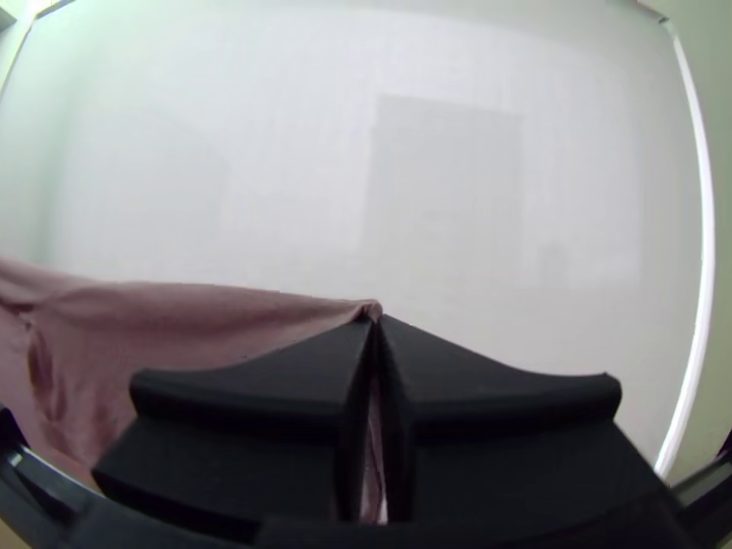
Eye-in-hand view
Operator: Taking depth into account, what's the distance between pixel (138, 63) and pixel (411, 182) in cm?
Robot: 59.2 centimetres
Operator: Along the viewing direction, how far away is pixel (95, 206) in cm?
Robot: 50.3 centimetres
Operator: So how far away from us is pixel (652, 339) in this picture in cm?
Robot: 46.6 centimetres
Operator: Judging from the image, how far is pixel (652, 339) from pixel (121, 36) in cm?
Robot: 123.9 centimetres
Operator: What is the true 3D distance from pixel (95, 206) to pixel (105, 85) in cm?
Robot: 26.2 centimetres
